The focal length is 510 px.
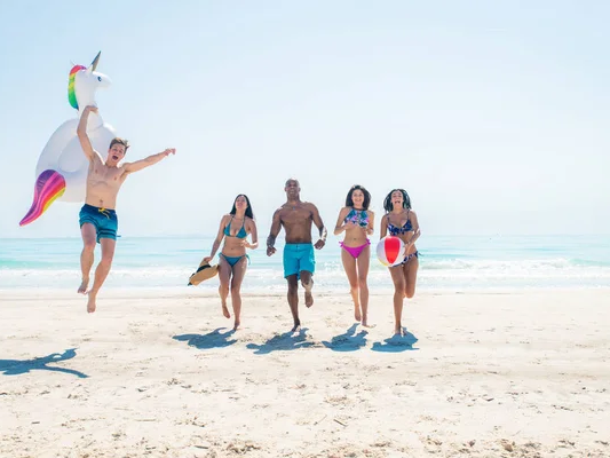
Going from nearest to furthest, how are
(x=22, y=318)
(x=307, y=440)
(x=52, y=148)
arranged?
(x=307, y=440) → (x=52, y=148) → (x=22, y=318)

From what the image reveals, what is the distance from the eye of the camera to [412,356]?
577cm

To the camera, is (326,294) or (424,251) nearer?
(326,294)

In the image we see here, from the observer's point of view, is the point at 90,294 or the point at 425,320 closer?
the point at 90,294

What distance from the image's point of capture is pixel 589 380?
15.5 ft

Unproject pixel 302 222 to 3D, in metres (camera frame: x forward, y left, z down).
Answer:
(7.49, 0.03, -0.09)

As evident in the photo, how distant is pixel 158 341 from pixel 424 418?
4.08 meters

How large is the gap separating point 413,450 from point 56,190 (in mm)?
5799

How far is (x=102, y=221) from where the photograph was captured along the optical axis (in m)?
6.13

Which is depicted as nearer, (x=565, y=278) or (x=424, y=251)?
(x=565, y=278)

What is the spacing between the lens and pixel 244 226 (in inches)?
300

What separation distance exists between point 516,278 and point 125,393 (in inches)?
621

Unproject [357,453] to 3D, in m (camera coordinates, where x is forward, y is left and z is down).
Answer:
(3.21, -0.33, 1.42)

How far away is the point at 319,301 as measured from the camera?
417 inches

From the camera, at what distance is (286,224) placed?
7549mm

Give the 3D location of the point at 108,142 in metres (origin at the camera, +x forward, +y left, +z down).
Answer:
(6.68, 2.57, -1.13)

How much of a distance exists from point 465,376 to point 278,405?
1.94 metres

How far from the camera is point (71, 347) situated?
252 inches

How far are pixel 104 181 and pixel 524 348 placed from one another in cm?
546

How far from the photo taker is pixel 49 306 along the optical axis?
10.1 metres

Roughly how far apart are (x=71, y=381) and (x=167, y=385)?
95cm

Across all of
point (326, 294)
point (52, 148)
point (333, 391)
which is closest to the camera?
point (333, 391)

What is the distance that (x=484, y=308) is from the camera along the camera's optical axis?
9.37 metres
